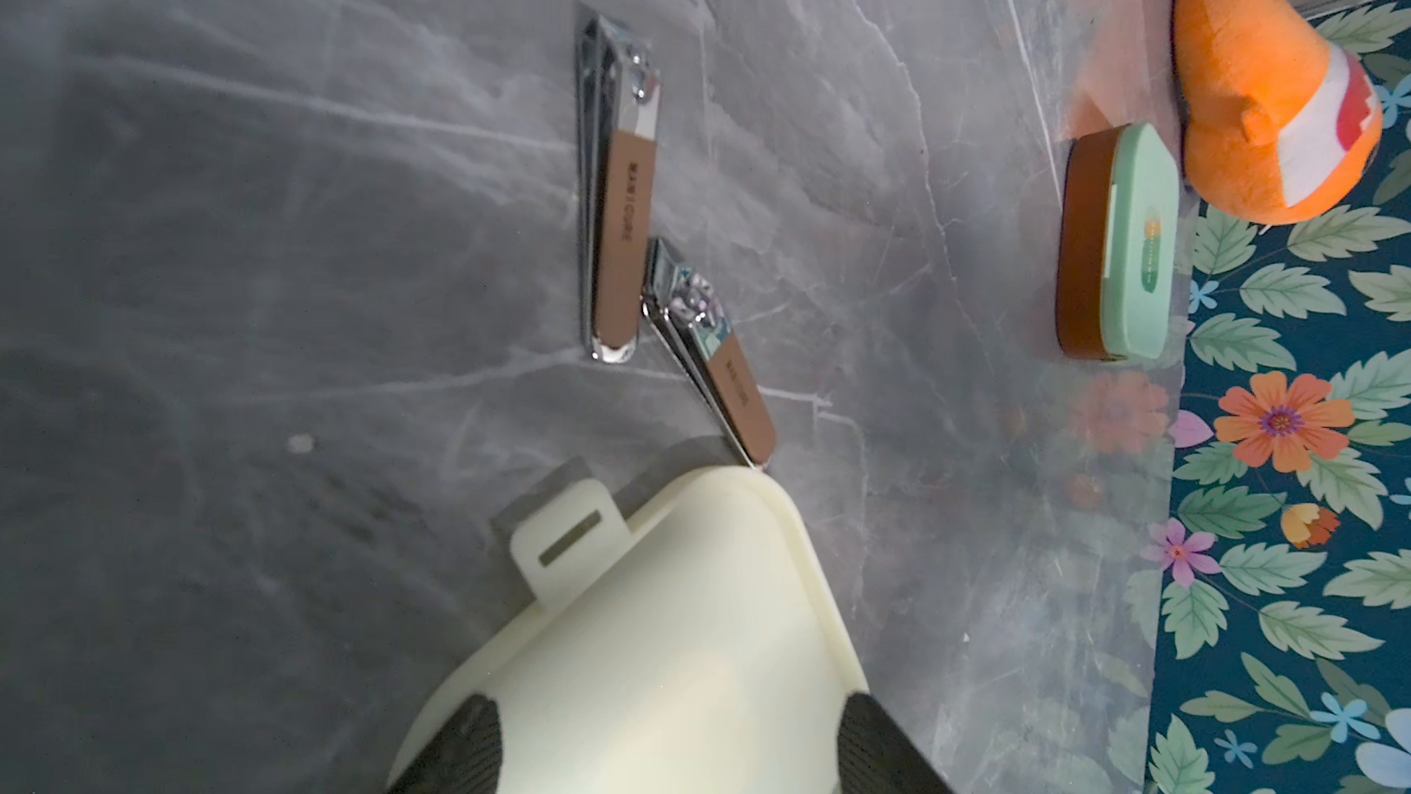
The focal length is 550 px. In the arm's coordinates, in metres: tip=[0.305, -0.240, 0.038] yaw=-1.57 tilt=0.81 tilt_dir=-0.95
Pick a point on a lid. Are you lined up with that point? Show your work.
Lid: pixel (666, 638)
Where the gripper would land if lowered vertically: (608, 672)
Gap right in the picture ≈ 0.015 m
Gap up in the picture ≈ 0.003 m
Picture right, in the arm's axes = (cos(yaw), sin(yaw)) = (cos(-1.57), sin(-1.57)) = (0.001, -1.000)
Picture up, in the arm's axes = (-sin(yaw), cos(yaw)) = (1.000, 0.001)
Move = gap right * picture right + gap up * picture up = 0.015 * (0.001, -1.000) + 0.003 * (1.000, 0.001) = (0.003, -0.015) m
Goal = tip + move = (0.305, -0.240) + (0.003, -0.015) = (0.308, -0.255) m
Distance to move = sqrt(0.003^2 + (-0.015)^2) = 0.015 m
Lined up (within 0.02 m)? 0.015 < 0.02, so yes
